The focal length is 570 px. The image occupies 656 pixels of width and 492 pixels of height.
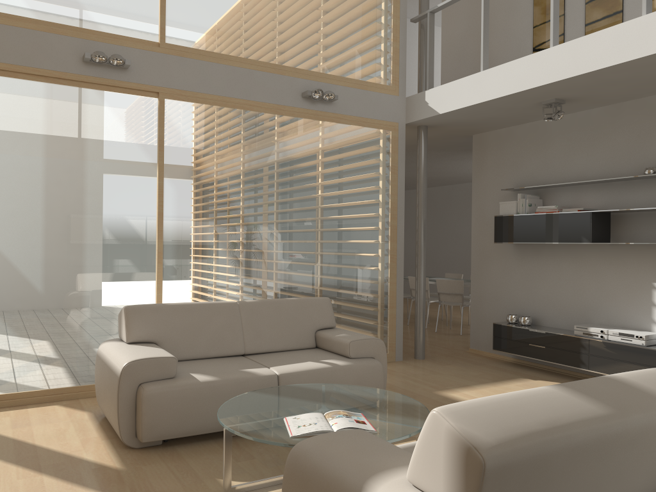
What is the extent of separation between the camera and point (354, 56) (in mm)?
6116

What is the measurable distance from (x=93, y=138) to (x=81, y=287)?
1268 millimetres

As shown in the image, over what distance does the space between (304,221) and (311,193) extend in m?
0.31

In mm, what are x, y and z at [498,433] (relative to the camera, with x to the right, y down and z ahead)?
(470, 517, 1568)

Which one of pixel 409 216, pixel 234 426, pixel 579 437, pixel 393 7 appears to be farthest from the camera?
pixel 409 216

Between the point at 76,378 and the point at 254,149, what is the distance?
259 centimetres

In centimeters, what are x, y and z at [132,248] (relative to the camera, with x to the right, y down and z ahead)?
(-171, 2, 498)

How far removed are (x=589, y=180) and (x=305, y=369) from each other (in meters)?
3.38

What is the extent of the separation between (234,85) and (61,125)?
1.59 metres

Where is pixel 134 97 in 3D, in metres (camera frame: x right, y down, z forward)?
(-1.69, -1.30, 4.98)

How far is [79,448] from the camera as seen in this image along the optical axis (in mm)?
3606

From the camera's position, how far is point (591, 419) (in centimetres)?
174

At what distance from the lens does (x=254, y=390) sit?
3.84 m

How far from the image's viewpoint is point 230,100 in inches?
213

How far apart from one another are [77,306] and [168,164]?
4.76ft

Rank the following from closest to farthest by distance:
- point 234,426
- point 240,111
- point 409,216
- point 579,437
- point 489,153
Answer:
point 579,437, point 234,426, point 240,111, point 489,153, point 409,216

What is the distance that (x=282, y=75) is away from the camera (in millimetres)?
5672

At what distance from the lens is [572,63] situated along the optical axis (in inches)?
182

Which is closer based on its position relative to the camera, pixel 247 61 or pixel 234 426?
pixel 234 426

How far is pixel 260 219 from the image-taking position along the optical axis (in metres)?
5.57

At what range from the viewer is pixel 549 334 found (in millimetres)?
5721

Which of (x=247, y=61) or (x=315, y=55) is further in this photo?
(x=315, y=55)

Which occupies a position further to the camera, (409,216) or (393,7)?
(409,216)
